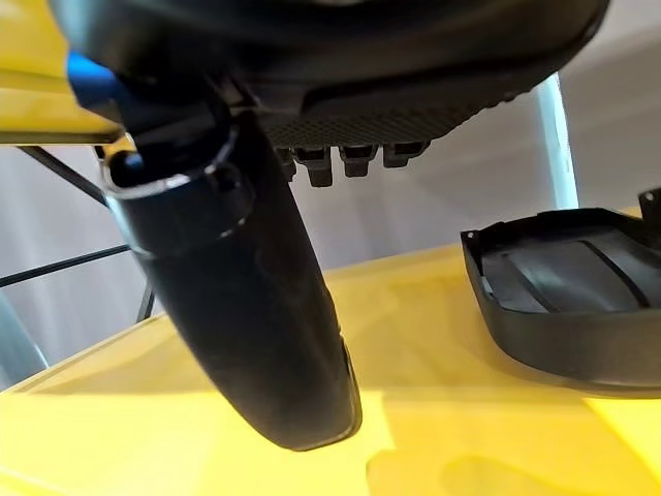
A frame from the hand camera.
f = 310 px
Identify the one closer to the camera: the spot at [526, 273] or the spot at [579, 322].
The spot at [579, 322] is the nearer one.
How far does the camera sit from the spot at [603, 241]?
Approximately 226 millimetres.
I want to know how far the spot at [647, 475] is from the camera.
The spot at [647, 475] sits about 102 millimetres away.
Quick one: depth of the spot at [502, 464]?
The spot at [502, 464] sits about 114 millimetres away.
Quick one: depth of the spot at [567, 348]?
129 millimetres, roughly.
Tell me the distance from the camera to the spot at [228, 83].
I'd say 52 millimetres.
